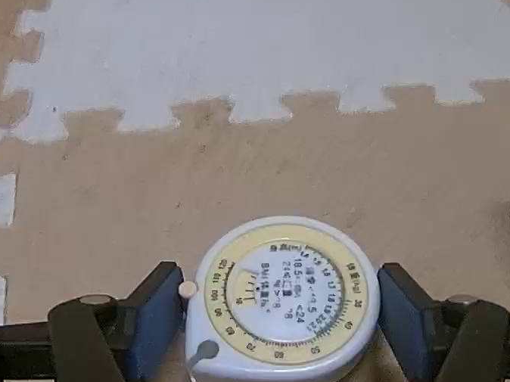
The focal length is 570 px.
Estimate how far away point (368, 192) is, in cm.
21.1
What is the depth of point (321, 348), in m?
0.14
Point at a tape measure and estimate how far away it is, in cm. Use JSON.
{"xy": [283, 306], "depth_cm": 14.3}
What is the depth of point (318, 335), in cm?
13.8
